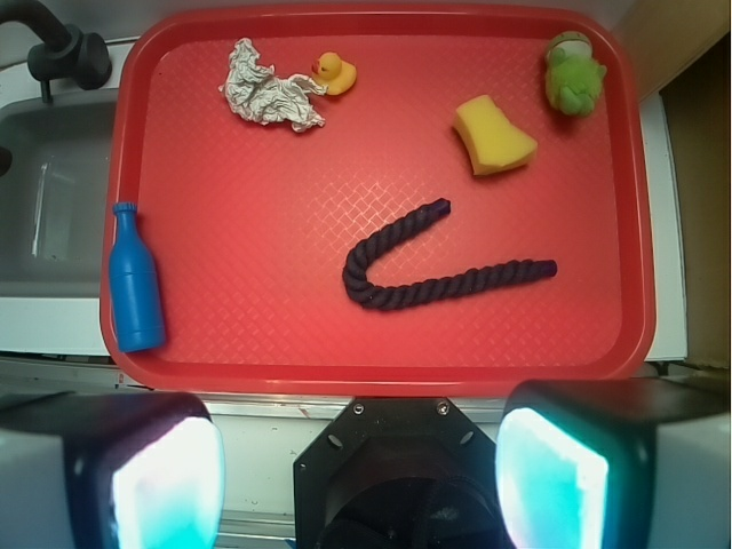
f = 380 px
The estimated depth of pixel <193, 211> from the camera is 29.9 cm.
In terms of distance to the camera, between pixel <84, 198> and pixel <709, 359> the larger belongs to pixel <84, 198>.
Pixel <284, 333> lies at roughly 28.7 cm from the camera.
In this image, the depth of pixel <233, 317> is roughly 29.0 cm.
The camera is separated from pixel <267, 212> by 29.6 cm.
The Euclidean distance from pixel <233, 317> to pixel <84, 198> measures 17.1 cm.
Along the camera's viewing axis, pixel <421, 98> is 30.0 cm out.
